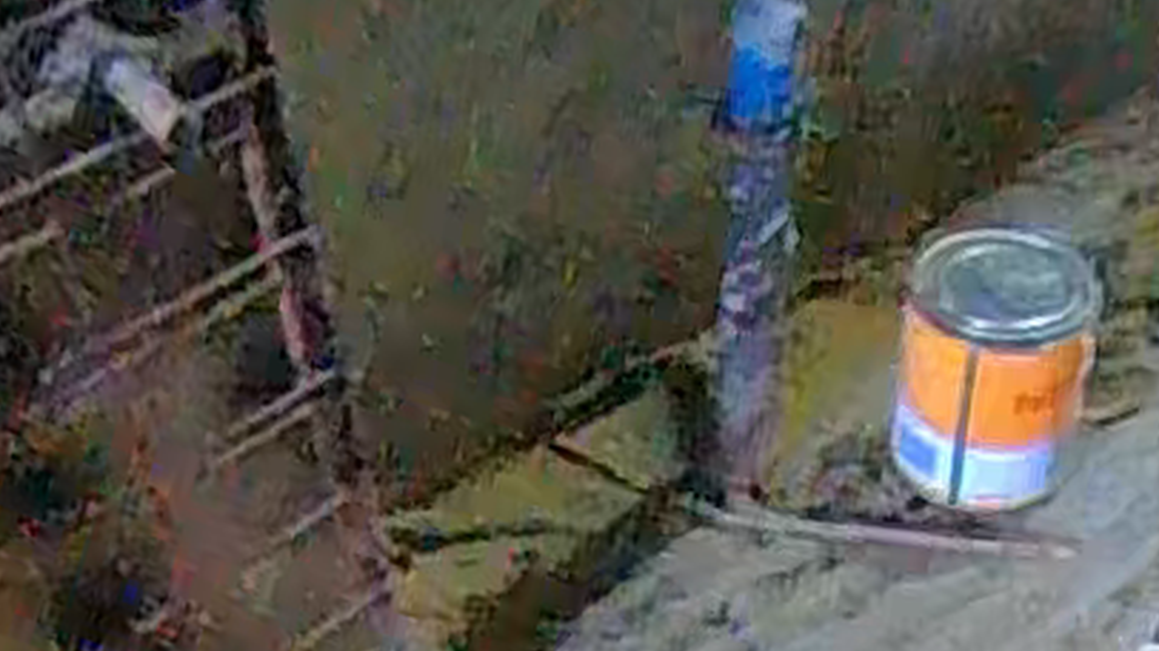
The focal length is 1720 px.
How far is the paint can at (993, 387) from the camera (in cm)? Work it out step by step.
Opposite edges: (993, 226), (993, 514)
True span: about 13.2 cm
Span in the image = 514 - 226 = 288 px
Distance from the camera = focal length * true span / span in the image = 1720 * 13.2 / 288 = 78.8 cm
